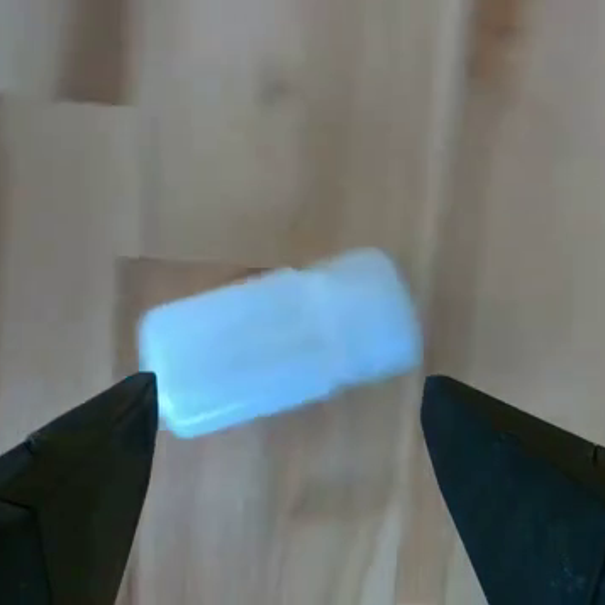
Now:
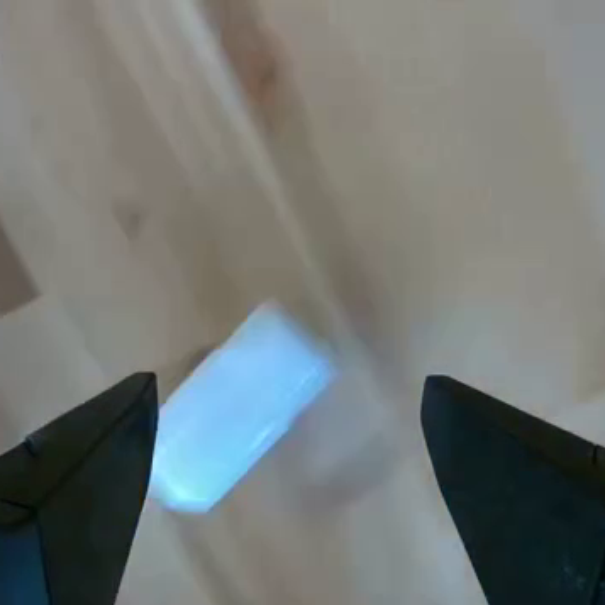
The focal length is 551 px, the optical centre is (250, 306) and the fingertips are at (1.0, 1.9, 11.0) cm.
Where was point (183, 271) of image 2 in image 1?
[296, 173]
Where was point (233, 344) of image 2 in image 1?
[319, 271]
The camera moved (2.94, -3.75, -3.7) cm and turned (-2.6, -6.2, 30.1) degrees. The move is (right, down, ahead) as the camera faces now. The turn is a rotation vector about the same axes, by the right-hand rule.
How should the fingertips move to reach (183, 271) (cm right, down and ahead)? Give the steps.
Match in image 1: (296, 173)
Lens distortion: small
With the camera's turn undone = (296, 173) rotated by (2.6, 6.2, -30.1) degrees = (274, 125)
Disparity in y = 125 - 271 = -146 px
Pixels from centre = 125 - 306 = -181 px
Depth = (focal length × move down - pixels from centre × move ahead) / disparity = (551 × (-3.75) - (-181) × (-3.7)) / (-146) = (-2066.25 - 669.7) / (-146) = -2735.95 / (-146) = 18.7 cm
Right of the camera = (x - centre x) × depth / focal length = (183 - 250) × 18.7 / 551 = -2.3 cm
Down from the camera = (y - centre y) × depth / focal length = (271 - 306) × 18.7 / 551 = -1.2 cm
From the fingertips = (right, down, depth) - fingertips = (-2.3, -1.2, 18.7) - (1.0, 1.9, 11.0) = (-3.3, -3.1, 7.7) cm
Between the fingers? no
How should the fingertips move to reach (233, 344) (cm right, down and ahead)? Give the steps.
Match in image 1: (319, 271)
Lens distortion: small
With the camera's turn undone = (319, 271) rotated by (2.6, 6.2, -30.1) degrees = (344, 200)
Disparity in y = 200 - 344 = -144 px
Pixels from centre = 200 - 306 = -106 px
Depth = (focal length × move down - pixels from centre × move ahead) / disparity = (551 × (-3.75) - (-106) × (-3.7)) / (-144) = (-2066.25 - 392.2) / (-144) = -2458.45 / (-144) = 17.1 cm
Right of the camera = (x - centre x) × depth / focal length = (233 - 250) × 17.1 / 551 = -0.5 cm
Down from the camera = (y - centre y) × depth / focal length = (344 - 306) × 17.1 / 551 = 1.2 cm
From the fingertips = (right, down, depth) - fingertips = (-0.5, 1.2, 17.1) - (1.0, 1.9, 11.0) = (-1.5, -0.7, 6.1) cm
Between the fingers? no
